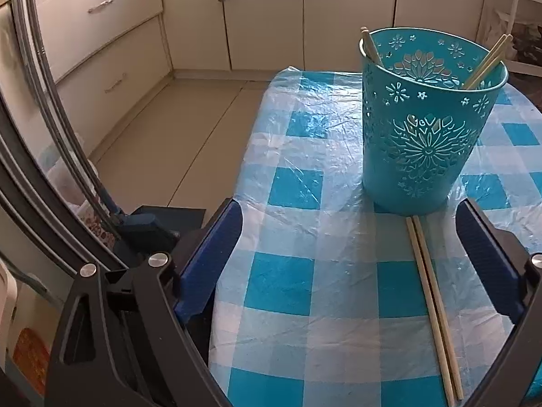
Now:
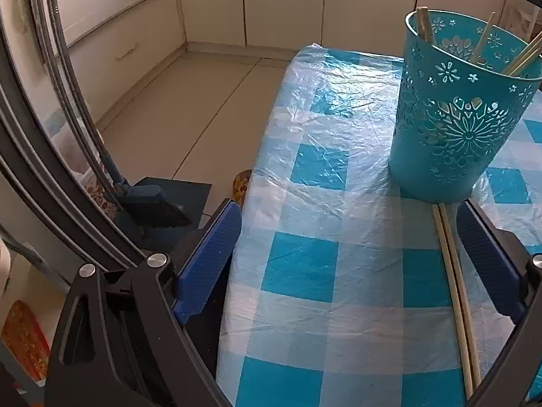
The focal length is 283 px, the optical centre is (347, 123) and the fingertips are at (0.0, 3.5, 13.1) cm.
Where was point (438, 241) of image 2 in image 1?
[412, 253]
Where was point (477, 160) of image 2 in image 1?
[442, 172]
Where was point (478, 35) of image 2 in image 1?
[440, 47]
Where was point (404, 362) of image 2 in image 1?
[382, 370]
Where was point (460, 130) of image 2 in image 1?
[419, 146]
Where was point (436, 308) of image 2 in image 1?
[412, 317]
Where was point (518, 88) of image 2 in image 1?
[471, 100]
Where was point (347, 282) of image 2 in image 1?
[324, 296]
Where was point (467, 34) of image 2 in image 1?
[428, 47]
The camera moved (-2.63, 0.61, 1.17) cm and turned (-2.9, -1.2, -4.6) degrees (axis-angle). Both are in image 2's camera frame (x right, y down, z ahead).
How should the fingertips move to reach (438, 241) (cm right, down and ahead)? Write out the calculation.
Match in image 1: (412, 253)
Lens distortion: too large to triangulate
Depth by eye ≈ 23.4 cm
Right of the camera ≈ 8.4 cm
Down from the camera ≈ 10.8 cm
Offset = (right, down, depth) - fingertips = (8.4, 10.8, 23.4) - (0.0, 3.5, 13.1) = (8.4, 7.3, 10.3) cm
Would closing now pinch that exact spot? no
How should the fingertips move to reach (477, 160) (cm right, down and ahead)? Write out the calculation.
Match in image 1: (442, 172)
Lens distortion: too large to triangulate
Depth by eye ≈ 22.2 cm
Right of the camera ≈ 11.1 cm
Down from the camera ≈ 3.1 cm
Offset = (right, down, depth) - fingertips = (11.1, 3.1, 22.2) - (0.0, 3.5, 13.1) = (11.1, -0.4, 9.1) cm
Would closing now pinch that exact spot? no
